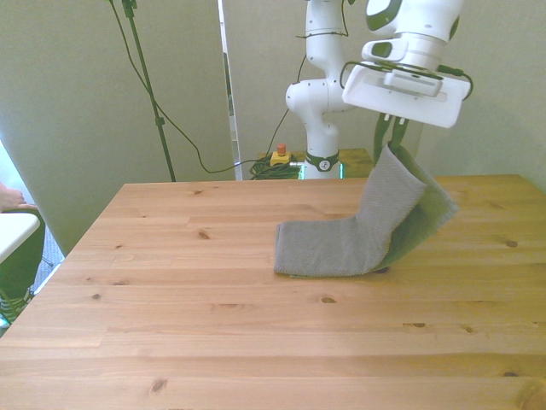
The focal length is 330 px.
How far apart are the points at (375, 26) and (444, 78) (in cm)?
15.7
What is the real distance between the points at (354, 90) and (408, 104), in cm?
9.5
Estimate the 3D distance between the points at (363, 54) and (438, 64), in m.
0.120
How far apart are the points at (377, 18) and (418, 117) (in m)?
0.188
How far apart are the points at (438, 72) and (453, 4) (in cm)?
9.9
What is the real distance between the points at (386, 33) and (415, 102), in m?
0.148
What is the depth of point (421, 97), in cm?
56.7
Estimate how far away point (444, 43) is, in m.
0.525
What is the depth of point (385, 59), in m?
0.546
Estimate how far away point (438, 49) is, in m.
0.526
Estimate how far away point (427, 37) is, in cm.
51.6
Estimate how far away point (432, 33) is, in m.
0.514
